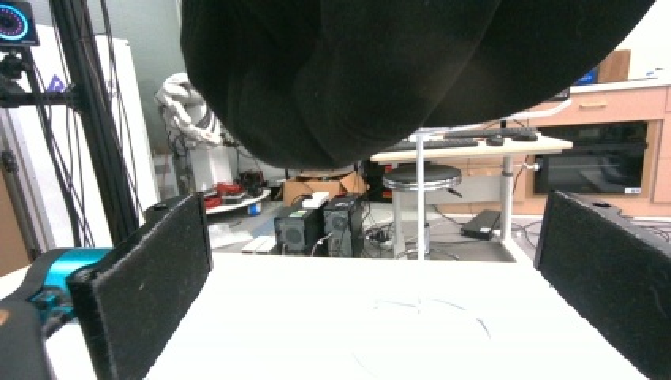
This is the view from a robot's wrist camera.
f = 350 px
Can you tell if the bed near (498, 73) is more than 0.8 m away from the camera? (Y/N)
I don't see any bed in this image.
Compute the depth of the stand near (418, 309) in camera coordinates.
0.362 m
Is the camera closer to the spot at (22, 27) than to the spot at (84, 49)? (Y/N)
Y
